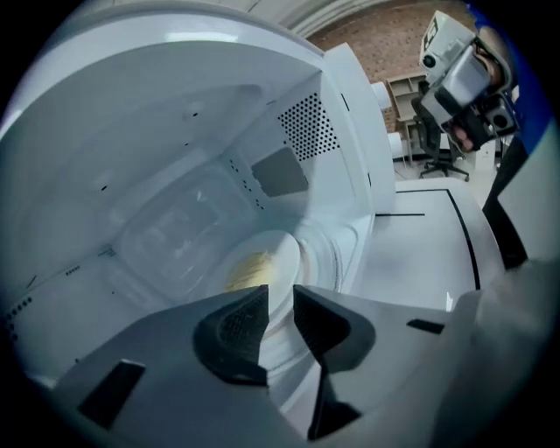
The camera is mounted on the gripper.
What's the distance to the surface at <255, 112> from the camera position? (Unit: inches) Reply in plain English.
In camera coordinates, the surface at <255, 112> has a depth of 5.6 inches.
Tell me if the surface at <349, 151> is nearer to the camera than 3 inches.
no
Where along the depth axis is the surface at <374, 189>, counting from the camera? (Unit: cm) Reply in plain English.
Seen from the camera, the surface at <374, 189> lies at a depth of 16.7 centimetres.
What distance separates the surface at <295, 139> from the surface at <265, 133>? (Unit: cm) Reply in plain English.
The straight-line distance between the surface at <295, 139> and the surface at <265, 133> is 4.7 centimetres.
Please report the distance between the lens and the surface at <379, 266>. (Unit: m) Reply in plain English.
The depth of the surface at <379, 266> is 0.148 metres.
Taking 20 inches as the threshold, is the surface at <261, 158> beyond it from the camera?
no
